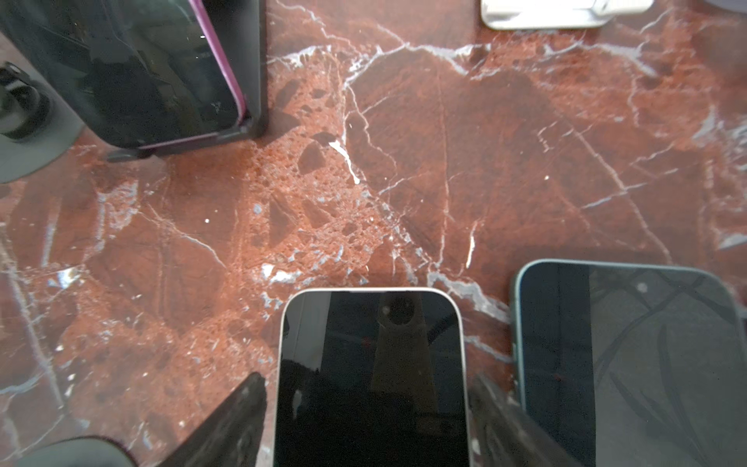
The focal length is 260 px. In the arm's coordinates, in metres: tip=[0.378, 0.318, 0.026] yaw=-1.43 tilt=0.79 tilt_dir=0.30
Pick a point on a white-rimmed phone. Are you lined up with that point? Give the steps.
White-rimmed phone: pixel (372, 364)
Where the gripper would land if it went straight down: (363, 382)
Offset right in the picture ~ 0.004 m
Offset up in the picture ~ 0.007 m
Picture right, in the arm's axes = (cos(yaw), sin(yaw)) = (cos(-1.43), sin(-1.43)) = (0.140, -0.990)
Picture up, in the arm's axes = (-sin(yaw), cos(yaw)) = (0.990, 0.140)
Move = offset right * picture right + offset up * picture up = 0.004 * (0.140, -0.990) + 0.007 * (0.990, 0.140) = (0.007, -0.003) m
Goal = tip + move = (0.378, 0.318) + (0.007, -0.003) = (0.385, 0.315) m
Distance to move = sqrt(0.007**2 + (-0.003)**2) = 0.008 m
Lined up (within 0.02 m)? 0.008 < 0.02, so yes
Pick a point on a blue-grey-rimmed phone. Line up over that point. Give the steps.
Blue-grey-rimmed phone: pixel (630, 364)
Where the gripper would land if it went straight down: (363, 382)
Offset right in the picture ~ 0.095 m
Offset up in the picture ~ 0.007 m
Picture right, in the arm's axes = (cos(yaw), sin(yaw)) = (cos(-1.43), sin(-1.43)) = (0.140, -0.990)
Picture up, in the arm's axes = (-sin(yaw), cos(yaw)) = (0.990, 0.140)
Move = offset right * picture right + offset up * picture up = 0.095 * (0.140, -0.990) + 0.007 * (0.990, 0.140) = (0.020, -0.093) m
Goal = tip + move = (0.378, 0.318) + (0.020, -0.093) = (0.398, 0.225) m
Distance to move = sqrt(0.020**2 + (-0.093)**2) = 0.095 m
Lined up before moving (within 0.02 m)? 0.095 >= 0.02, so no
